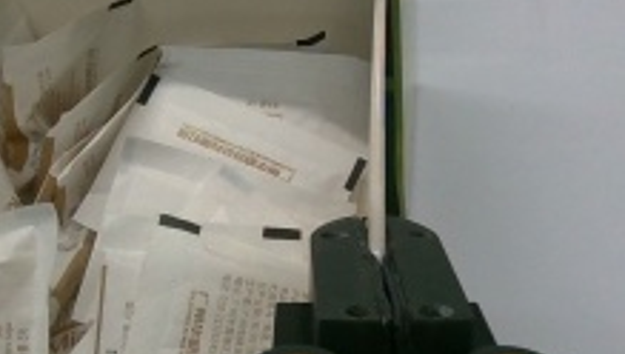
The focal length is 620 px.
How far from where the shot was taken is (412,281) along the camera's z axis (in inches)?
3.26

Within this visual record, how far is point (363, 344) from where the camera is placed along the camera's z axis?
0.07 meters

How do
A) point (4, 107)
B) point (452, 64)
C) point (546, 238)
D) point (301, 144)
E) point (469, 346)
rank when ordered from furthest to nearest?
1. point (452, 64)
2. point (546, 238)
3. point (4, 107)
4. point (301, 144)
5. point (469, 346)

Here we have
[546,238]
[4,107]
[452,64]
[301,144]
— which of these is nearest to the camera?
[301,144]

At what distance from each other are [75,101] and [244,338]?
0.10 m

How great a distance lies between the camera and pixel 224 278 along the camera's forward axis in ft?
0.47

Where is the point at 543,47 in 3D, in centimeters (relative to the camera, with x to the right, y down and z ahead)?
(12.2, -6.8, 33.1)

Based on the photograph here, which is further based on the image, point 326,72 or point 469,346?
point 326,72

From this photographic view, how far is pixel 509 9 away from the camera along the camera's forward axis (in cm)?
36.4

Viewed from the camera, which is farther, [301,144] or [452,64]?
[452,64]

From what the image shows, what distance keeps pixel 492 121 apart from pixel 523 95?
26mm

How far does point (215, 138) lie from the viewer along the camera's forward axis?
17.4 centimetres

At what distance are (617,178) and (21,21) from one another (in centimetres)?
22.9

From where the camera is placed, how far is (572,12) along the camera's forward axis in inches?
13.92

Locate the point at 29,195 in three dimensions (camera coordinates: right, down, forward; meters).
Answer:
(-0.086, 0.006, 0.190)

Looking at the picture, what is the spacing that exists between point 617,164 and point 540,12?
0.13 m

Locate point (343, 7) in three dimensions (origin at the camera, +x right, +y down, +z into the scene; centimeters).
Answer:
(0.9, -5.0, 18.8)

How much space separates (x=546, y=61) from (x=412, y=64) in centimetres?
6.8

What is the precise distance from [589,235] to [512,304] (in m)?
0.04

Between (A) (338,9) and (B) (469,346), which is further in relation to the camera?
(A) (338,9)

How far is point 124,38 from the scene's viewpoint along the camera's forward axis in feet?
0.65

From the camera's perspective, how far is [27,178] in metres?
0.19

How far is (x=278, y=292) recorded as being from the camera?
0.14 metres
